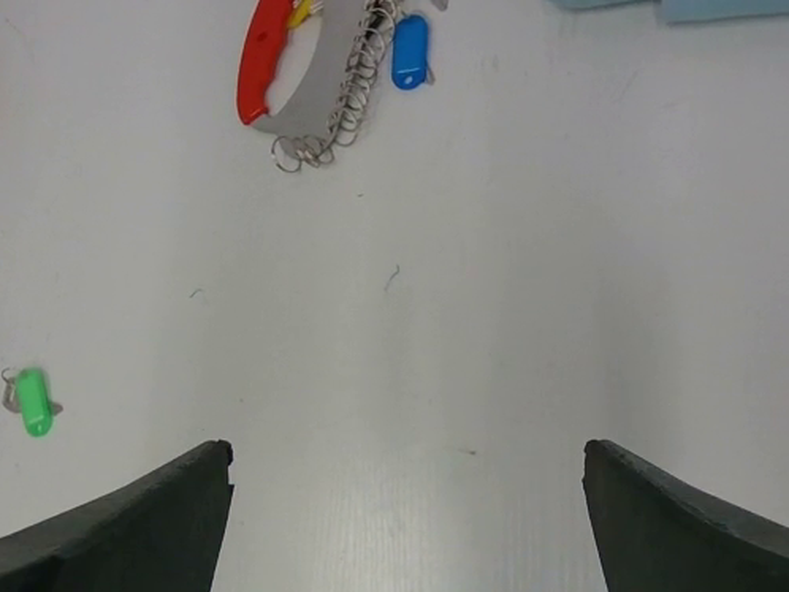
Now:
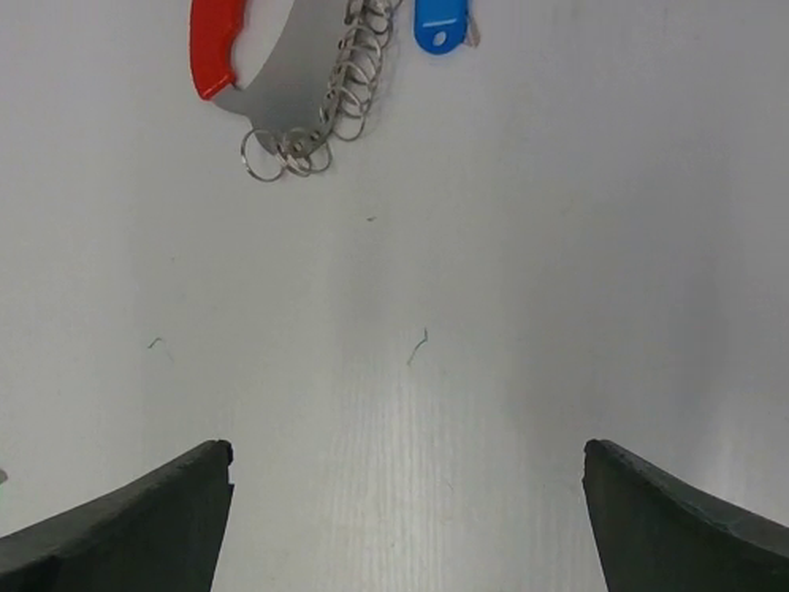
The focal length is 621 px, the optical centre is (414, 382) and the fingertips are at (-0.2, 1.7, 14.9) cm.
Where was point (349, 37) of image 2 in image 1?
[348, 80]
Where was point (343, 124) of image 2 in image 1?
[342, 135]
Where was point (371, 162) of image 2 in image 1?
[362, 158]
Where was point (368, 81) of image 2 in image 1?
[360, 107]
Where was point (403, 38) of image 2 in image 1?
[384, 81]
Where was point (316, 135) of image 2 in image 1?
[323, 142]
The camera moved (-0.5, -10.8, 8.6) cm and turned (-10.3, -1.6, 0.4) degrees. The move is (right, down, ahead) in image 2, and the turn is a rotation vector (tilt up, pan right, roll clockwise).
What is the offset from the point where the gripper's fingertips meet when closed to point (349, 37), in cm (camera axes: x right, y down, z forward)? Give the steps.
Same point in image 1: (348, 80)
Lens distortion: small
With the camera's turn undone = (348, 80) rotated by (10.3, 1.6, -0.4) degrees = (356, -71)
Disparity in y = -71 - 37 = -108 px
Pixels from centre = -71 - 382 = -453 px
Depth = (focal length * move down - pixels from centre * move ahead) / disparity = (621 * (-10.8) - (-453) * 8.6) / (-108) = (-6706.8 - (-3895.8)) / (-108) = -2811 / (-108) = 26.0 cm
Right of the camera: about -2.8 cm
Down from the camera: about -14.6 cm
From the fingertips = (right, down, depth) - fingertips = (-2.8, -14.6, 26.0) - (-0.2, 1.7, 14.9) = (-2.6, -16.3, 11.1) cm
Between the fingers? no
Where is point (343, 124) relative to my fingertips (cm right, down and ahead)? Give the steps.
Same point in image 1: (342, 135)
Lens distortion: small
With the camera's turn undone = (342, 135) rotated by (10.3, 1.6, -0.4) degrees = (351, -4)
Disparity in y = -4 - 124 = -128 px
Pixels from centre = -4 - 382 = -386 px
Depth = (focal length * move down - pixels from centre * move ahead) / disparity = (621 * (-10.8) - (-386) * 8.6) / (-128) = (-6706.8 - (-3319.6)) / (-128) = -3387.2 / (-128) = 26.5 cm
Right of the camera = (x - centre x) * depth / focal length = (343 - 414) * 26.5 / 621 = -3.0 cm
Down from the camera = (y - centre y) * depth / focal length = (124 - 382) * 26.5 / 621 = -11.0 cm
From the fingertips = (right, down, depth) - fingertips = (-3.0, -11.0, 26.5) - (-0.2, 1.7, 14.9) = (-2.8, -12.7, 11.6) cm
Between the fingers? no
